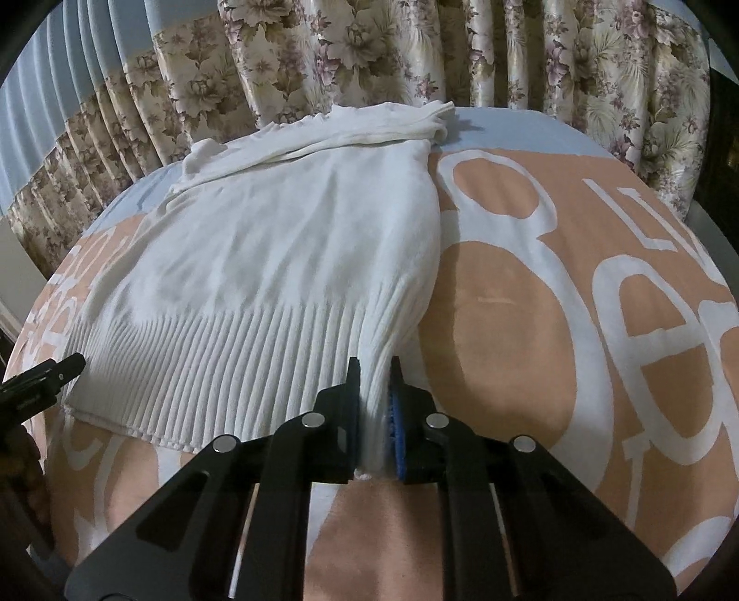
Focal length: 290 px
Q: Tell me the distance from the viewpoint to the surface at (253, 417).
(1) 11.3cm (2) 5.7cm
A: 1
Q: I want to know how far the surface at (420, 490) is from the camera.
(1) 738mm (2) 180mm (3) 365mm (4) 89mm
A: 4
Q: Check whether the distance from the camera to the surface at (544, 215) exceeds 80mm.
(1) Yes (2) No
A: 1
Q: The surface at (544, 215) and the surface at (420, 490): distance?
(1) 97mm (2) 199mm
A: 2
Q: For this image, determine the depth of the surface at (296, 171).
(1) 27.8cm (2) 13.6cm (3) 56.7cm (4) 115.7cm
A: 1
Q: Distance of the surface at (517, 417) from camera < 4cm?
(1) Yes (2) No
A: 2
